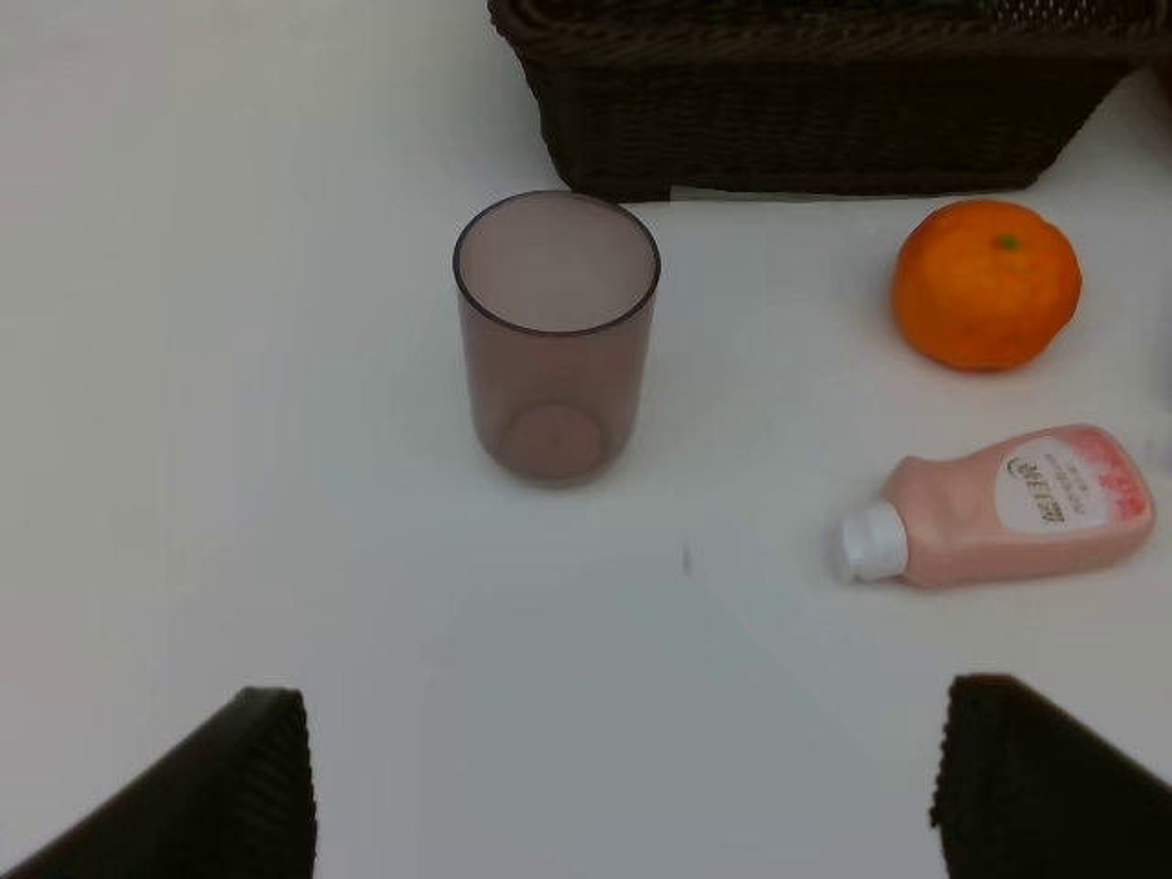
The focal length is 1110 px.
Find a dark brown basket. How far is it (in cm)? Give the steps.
Position in the image: (824, 129)
Endpoints: (537, 101), (1101, 101)
Span in the image = 1101 − 537 = 564 px
Physical span ≈ 24.9 cm
Distance = focal length × physical span / span in the image = 1110 × 24.9 / 564 = 49.0 cm
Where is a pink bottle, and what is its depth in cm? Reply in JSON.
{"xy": [1008, 511], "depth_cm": 40.3}
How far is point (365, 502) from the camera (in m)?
0.438
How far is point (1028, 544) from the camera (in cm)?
40.0
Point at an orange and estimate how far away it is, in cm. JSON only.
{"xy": [987, 282], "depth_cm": 45.3}
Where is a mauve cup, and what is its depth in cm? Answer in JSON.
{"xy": [553, 337], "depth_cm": 35.7}
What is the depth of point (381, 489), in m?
0.441
